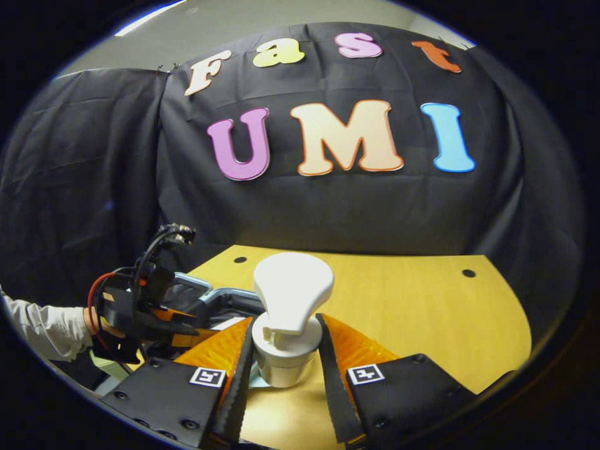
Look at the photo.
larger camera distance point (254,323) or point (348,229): Point (348,229)
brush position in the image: Not visible
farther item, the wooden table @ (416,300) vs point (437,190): Point (437,190)
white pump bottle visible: True
